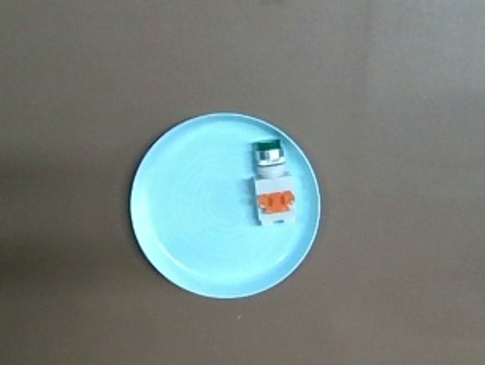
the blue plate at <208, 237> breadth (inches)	7.3
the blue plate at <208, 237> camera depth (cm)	62.0
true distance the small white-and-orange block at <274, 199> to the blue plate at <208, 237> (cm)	8.4
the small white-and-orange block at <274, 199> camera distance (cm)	58.6
